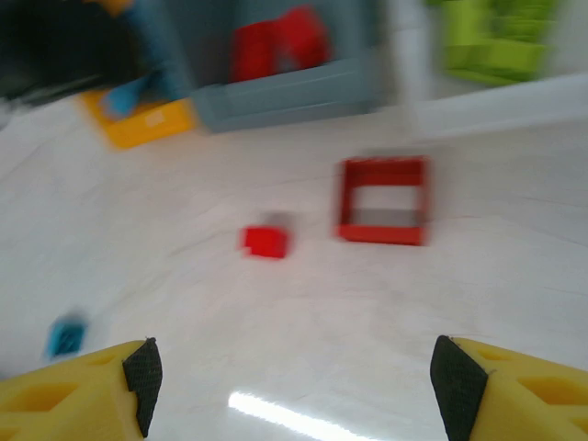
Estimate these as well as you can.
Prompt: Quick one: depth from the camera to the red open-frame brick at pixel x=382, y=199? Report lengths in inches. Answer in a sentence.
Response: The range from the camera to the red open-frame brick at pixel x=382, y=199 is 11.3 inches.

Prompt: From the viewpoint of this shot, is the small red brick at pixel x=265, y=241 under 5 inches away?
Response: nope

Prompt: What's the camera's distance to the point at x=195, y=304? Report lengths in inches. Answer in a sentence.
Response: From where the picture was taken, the point at x=195, y=304 is about 13.2 inches away.

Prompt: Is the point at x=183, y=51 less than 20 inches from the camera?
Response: yep

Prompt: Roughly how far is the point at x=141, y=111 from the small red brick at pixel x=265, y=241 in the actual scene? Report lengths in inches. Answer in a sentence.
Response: The straight-line distance between the point at x=141, y=111 and the small red brick at pixel x=265, y=241 is 7.9 inches.

